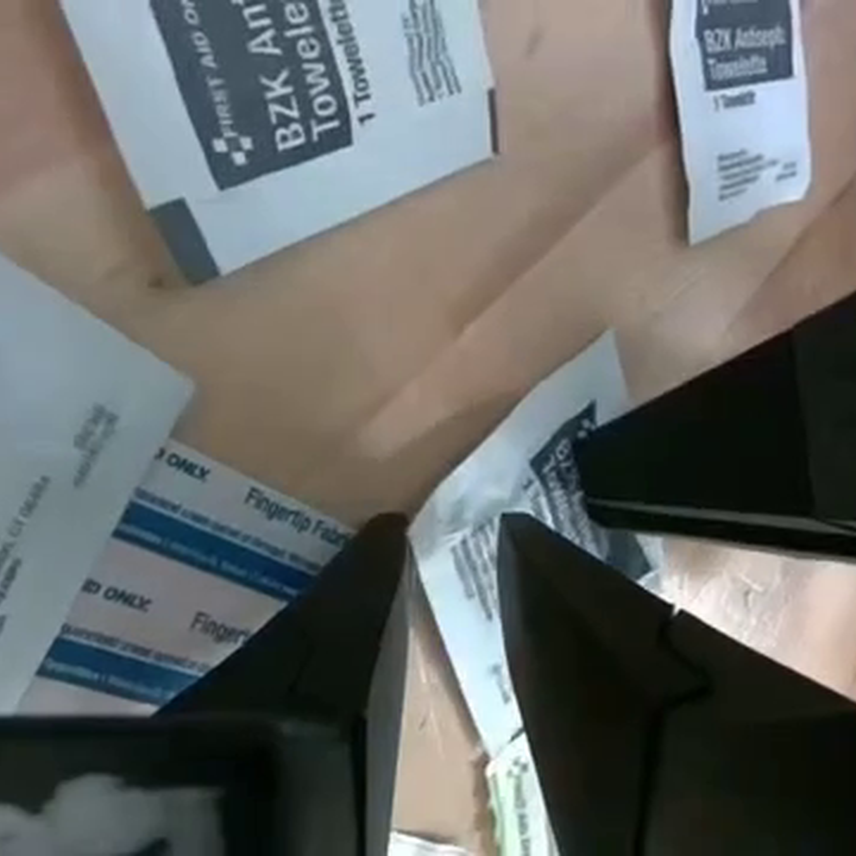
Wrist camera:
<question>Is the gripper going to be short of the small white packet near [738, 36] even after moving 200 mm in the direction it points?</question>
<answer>no</answer>
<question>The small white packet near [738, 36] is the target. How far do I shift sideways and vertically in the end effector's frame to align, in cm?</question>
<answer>5.7 cm to the right; 7.3 cm up.</answer>
